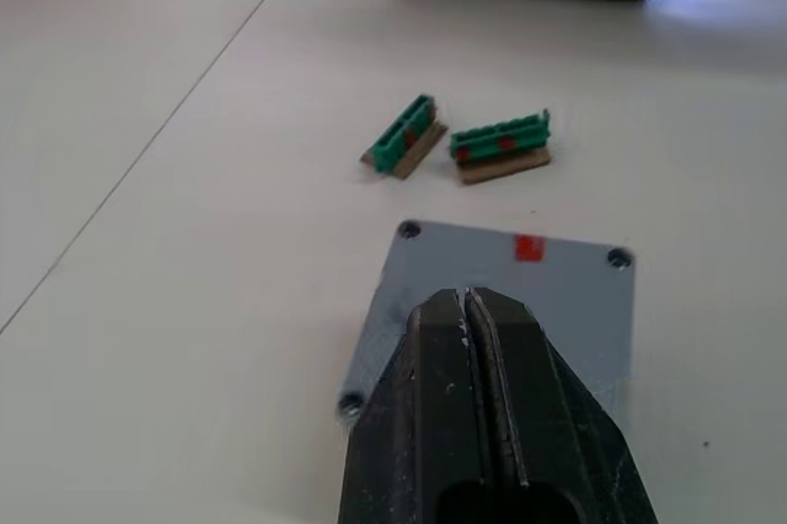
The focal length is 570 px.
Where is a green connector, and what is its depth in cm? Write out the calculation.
Pixel: (527, 132)
Opposite edges: (450, 152), (548, 126)
Size in pixels = sqrt((548 - 450)^2 + (152 - 126)^2) = 101 px
Real size ≈ 4.7 cm
Distance = focal length * real size / size in pixels = 570 * 4.7 / 101 = 26.5 cm
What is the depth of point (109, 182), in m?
0.308
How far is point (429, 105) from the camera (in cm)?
28.6
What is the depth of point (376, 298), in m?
0.177
